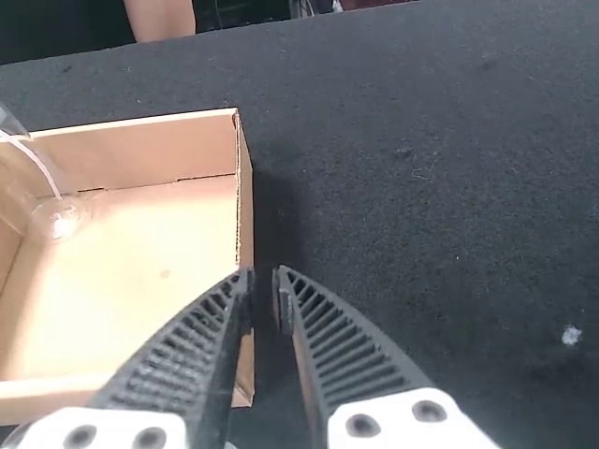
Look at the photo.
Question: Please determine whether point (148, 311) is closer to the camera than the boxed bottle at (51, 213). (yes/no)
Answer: Yes

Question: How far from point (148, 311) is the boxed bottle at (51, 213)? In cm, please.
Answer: 10.7 centimetres

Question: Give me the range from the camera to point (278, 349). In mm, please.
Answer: 212 millimetres

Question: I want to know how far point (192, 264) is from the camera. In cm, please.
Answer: 24.8 centimetres

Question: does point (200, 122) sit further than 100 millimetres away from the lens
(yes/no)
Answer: Yes

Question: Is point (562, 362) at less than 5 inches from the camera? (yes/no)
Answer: No

